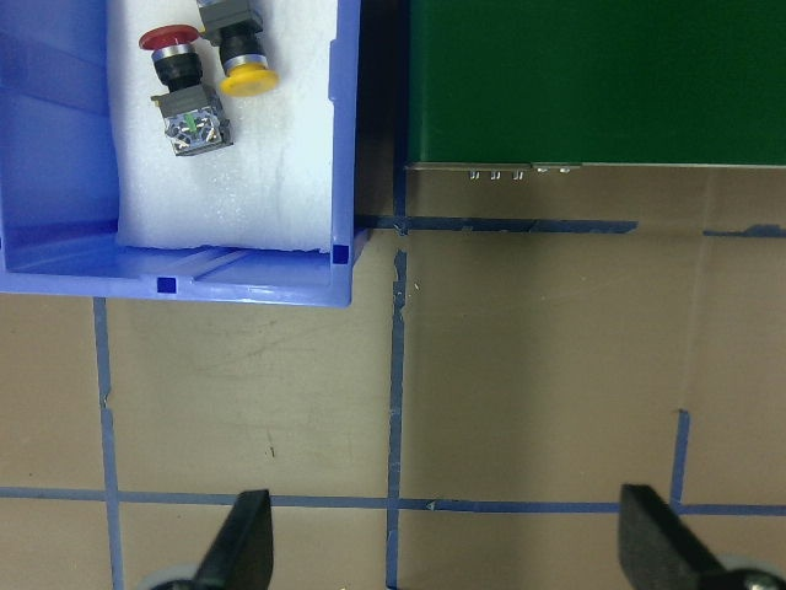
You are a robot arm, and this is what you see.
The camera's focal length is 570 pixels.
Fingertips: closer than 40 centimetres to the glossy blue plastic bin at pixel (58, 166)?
Yes
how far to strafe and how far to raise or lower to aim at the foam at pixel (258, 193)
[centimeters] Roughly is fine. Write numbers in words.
Left: eleven centimetres / up: ten centimetres
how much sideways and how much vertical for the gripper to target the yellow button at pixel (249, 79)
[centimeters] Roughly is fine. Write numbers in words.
Left: eleven centimetres / up: seventeen centimetres
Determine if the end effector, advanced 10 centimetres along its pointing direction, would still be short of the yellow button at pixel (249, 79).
Yes
